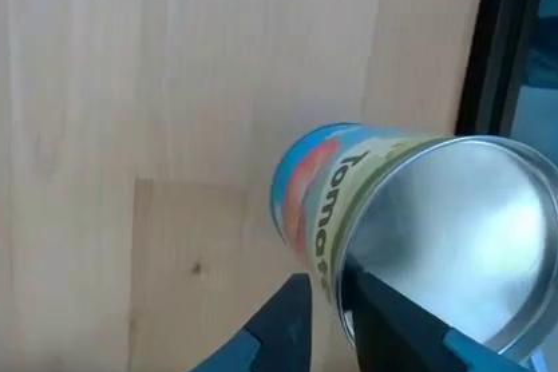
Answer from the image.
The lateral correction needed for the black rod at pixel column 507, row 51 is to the right.
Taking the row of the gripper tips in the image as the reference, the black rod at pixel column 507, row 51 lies above it.
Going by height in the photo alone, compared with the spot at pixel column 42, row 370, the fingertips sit higher.
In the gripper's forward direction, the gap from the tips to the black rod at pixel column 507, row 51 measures 0.102 metres.
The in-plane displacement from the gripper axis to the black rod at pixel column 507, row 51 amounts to 0.085 metres to the right and 0.059 metres up.
